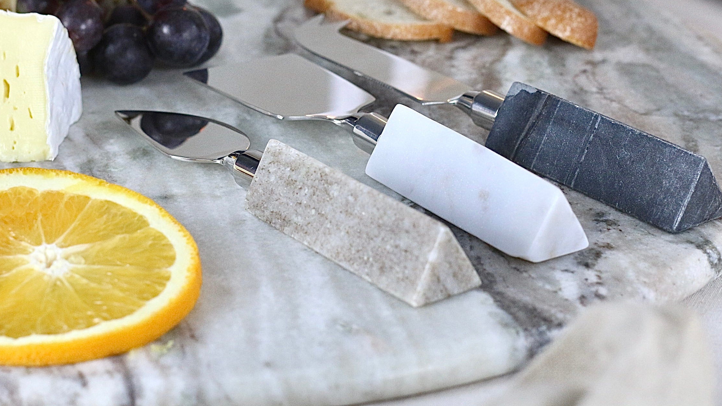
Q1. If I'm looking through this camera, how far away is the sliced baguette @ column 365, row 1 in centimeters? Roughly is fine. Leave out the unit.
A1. 55

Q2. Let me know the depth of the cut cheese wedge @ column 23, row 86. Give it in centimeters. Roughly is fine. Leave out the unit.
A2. 44

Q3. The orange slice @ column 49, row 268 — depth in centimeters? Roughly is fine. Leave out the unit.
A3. 37

